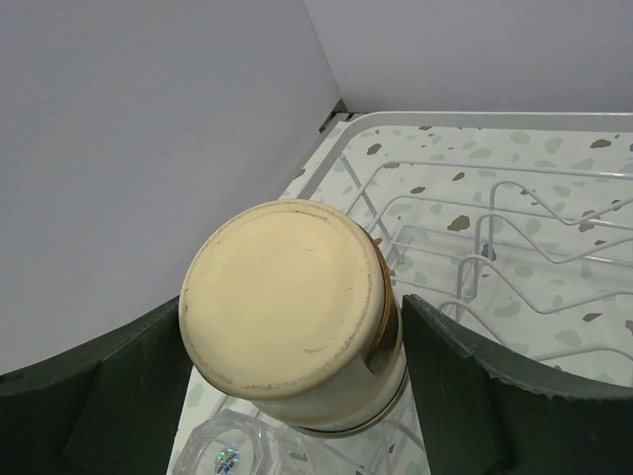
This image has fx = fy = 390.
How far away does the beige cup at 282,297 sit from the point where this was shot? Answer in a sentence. The beige cup at 282,297 has a depth from the camera of 0.112 m.
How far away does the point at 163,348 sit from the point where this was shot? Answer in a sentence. The point at 163,348 has a depth from the camera of 0.114 m.
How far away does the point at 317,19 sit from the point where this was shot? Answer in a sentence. The point at 317,19 has a depth from the camera of 0.463 m.
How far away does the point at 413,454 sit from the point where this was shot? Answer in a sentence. The point at 413,454 has a depth from the camera of 0.226 m.
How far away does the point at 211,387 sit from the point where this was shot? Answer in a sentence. The point at 211,387 has a depth from the camera of 0.312 m.
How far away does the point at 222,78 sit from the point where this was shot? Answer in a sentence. The point at 222,78 has a depth from the camera of 0.392 m.
